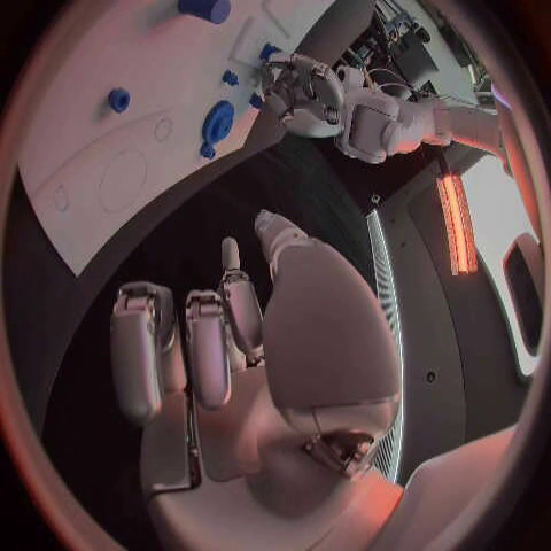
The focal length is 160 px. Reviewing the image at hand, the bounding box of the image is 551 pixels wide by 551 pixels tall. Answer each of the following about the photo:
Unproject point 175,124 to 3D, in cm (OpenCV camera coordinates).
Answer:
(-11.4, -14.3, 12.9)

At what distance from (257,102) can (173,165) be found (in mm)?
178

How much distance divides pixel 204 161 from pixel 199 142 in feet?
0.187

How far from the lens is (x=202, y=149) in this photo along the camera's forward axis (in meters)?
0.212

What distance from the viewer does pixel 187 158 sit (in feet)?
0.659

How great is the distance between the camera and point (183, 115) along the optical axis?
0.129 m

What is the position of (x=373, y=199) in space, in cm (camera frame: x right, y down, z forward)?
(192.6, -114.4, 240.4)

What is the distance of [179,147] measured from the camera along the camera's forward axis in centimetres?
16.6

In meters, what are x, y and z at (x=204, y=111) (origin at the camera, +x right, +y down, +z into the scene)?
(-0.092, -0.182, 0.158)

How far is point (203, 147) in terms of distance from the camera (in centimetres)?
21.0

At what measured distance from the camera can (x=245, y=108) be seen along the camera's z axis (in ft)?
0.759

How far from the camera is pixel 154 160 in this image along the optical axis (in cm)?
13.8

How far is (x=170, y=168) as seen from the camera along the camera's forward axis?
177mm

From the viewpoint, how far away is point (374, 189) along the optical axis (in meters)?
2.319
